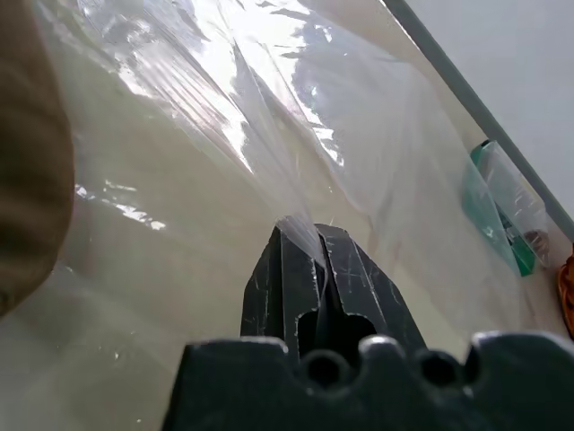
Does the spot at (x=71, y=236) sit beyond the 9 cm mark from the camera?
Yes.
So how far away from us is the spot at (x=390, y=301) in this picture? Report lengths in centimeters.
Roughly 6.8 cm.
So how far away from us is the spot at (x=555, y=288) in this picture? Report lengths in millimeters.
Roughly 393 mm.
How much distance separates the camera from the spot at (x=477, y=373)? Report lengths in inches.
Roughly 2.1 in.
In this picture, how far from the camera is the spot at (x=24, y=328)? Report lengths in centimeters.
Roughly 9.2 cm.
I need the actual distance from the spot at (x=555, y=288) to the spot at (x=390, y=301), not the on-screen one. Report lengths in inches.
Roughly 17.2 in.
